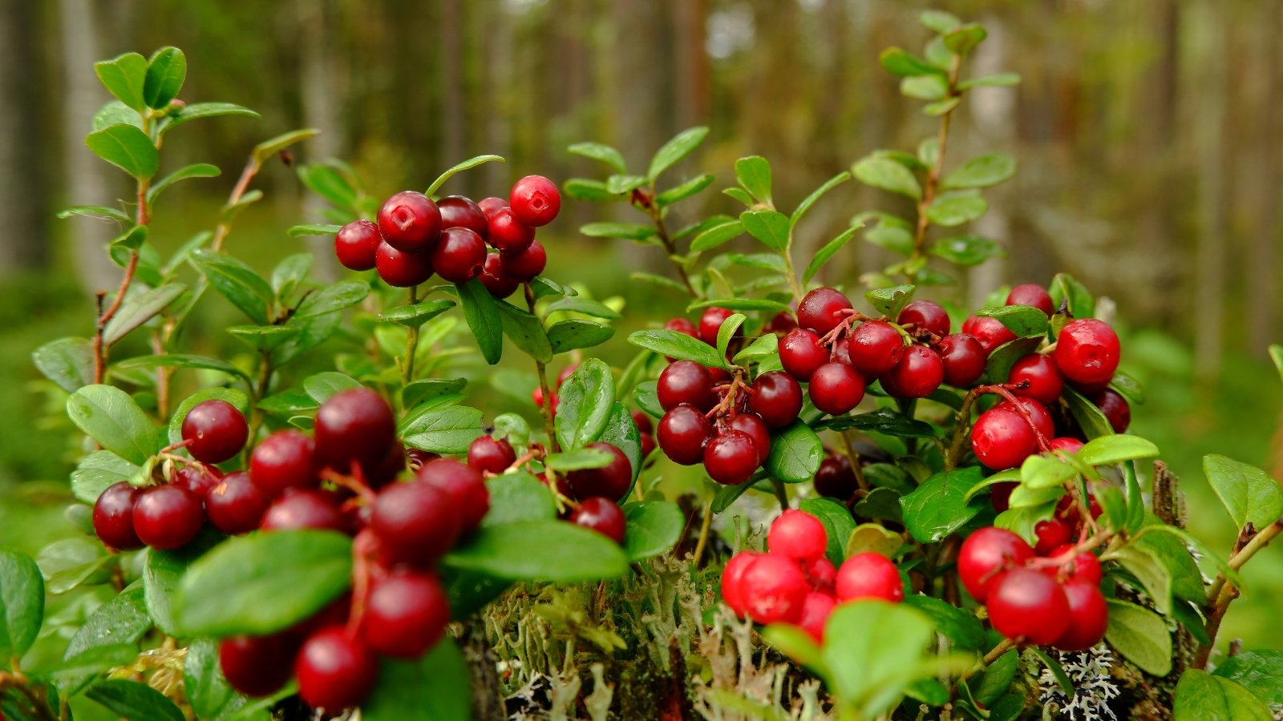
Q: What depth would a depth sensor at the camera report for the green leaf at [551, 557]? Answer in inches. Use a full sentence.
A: In this image, the depth of the green leaf at [551, 557] is roughly 3.7 inches.
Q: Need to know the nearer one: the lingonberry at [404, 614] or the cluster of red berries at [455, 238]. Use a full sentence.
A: Of the lingonberry at [404, 614] and the cluster of red berries at [455, 238], the camera is closer to the lingonberry.
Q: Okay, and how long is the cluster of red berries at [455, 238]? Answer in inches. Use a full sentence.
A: The true length of the cluster of red berries at [455, 238], not its pixel size, is 1.1 inches.
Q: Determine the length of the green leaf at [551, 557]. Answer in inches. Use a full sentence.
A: Tip to tip, the green leaf at [551, 557] measures about 0.6 inches.
